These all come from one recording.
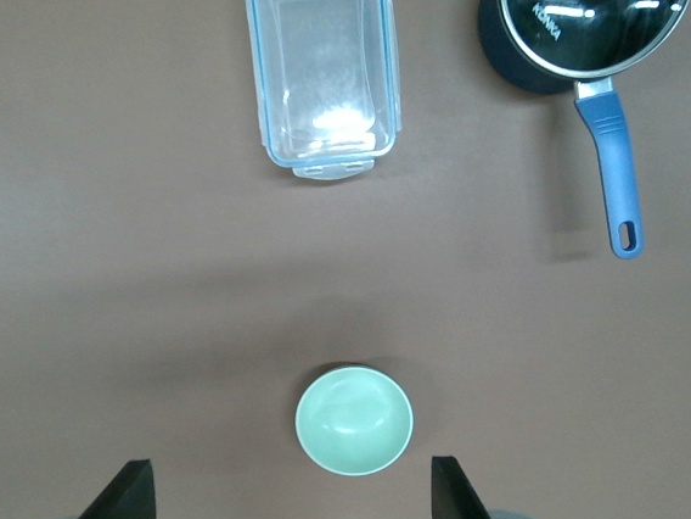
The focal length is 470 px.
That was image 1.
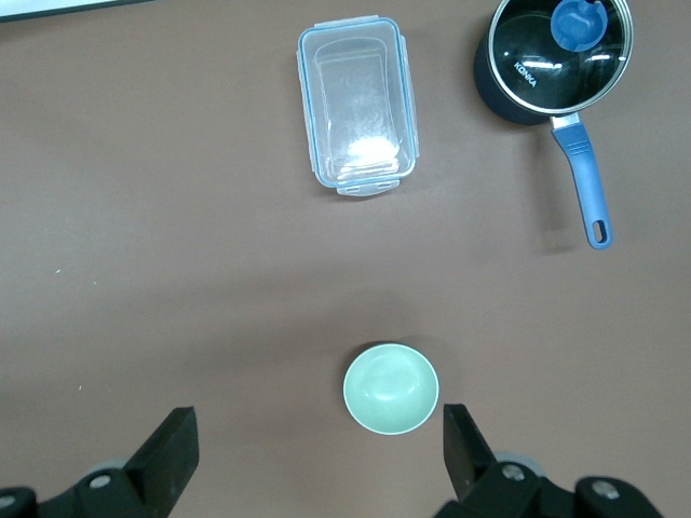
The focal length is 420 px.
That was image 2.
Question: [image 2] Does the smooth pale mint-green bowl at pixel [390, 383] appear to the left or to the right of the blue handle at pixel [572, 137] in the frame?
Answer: left

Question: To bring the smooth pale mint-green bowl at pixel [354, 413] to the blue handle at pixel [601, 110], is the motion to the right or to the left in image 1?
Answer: right

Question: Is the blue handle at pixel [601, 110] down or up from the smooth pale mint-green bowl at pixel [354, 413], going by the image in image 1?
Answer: up

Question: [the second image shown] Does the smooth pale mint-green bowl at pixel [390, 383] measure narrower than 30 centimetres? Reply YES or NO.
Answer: YES

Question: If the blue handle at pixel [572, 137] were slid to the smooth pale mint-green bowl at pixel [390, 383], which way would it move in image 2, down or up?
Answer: down

